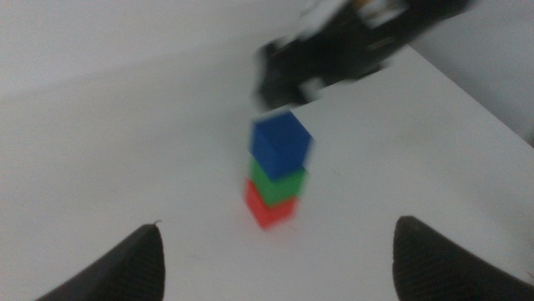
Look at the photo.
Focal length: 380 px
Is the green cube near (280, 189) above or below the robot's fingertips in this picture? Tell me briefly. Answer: In the picture, the green cube near (280, 189) is above the robot's fingertips.
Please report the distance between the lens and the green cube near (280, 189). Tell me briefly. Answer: Somewhere near 442 mm.
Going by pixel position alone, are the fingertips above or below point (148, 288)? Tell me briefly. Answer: In the shot, the fingertips are above point (148, 288).
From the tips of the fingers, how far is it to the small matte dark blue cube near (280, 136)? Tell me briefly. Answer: About 291 mm.
